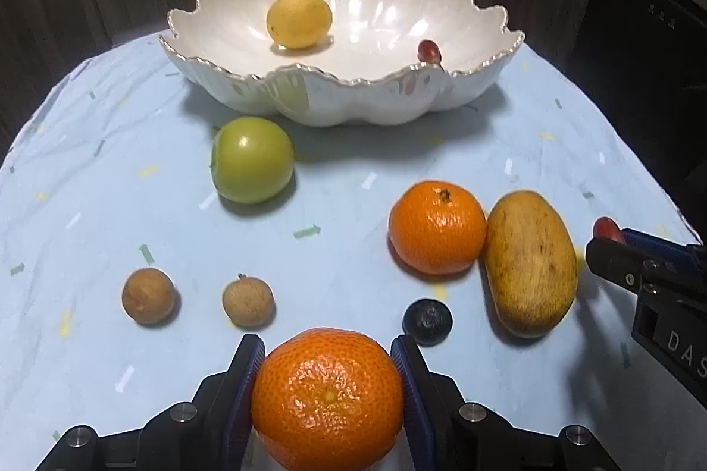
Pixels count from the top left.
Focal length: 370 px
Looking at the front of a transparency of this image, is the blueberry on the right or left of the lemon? right
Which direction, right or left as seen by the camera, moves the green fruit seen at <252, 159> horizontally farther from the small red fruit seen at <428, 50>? left
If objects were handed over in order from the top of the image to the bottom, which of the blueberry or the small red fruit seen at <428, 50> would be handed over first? the small red fruit
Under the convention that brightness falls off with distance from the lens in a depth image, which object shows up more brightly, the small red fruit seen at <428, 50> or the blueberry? the blueberry
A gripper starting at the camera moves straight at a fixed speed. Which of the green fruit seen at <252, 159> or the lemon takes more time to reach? the lemon
